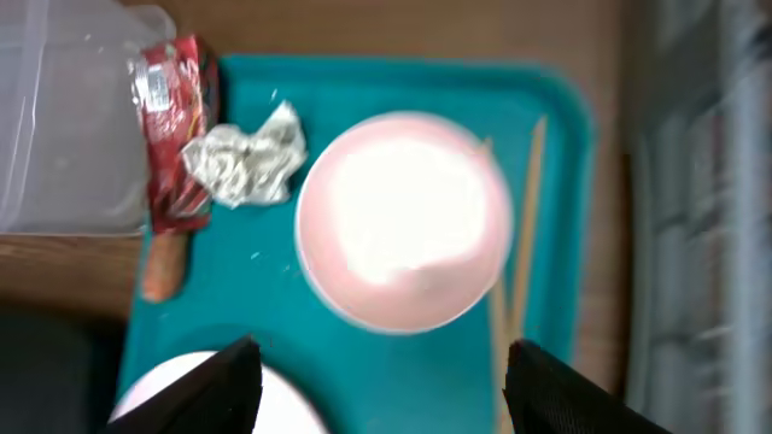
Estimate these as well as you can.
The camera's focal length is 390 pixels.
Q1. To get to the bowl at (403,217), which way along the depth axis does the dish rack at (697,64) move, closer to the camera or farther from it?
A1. Farther.

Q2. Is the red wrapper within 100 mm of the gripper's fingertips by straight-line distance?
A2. No.

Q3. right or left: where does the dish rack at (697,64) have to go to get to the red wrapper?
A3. Left.

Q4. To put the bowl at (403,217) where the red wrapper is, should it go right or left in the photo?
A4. Left.

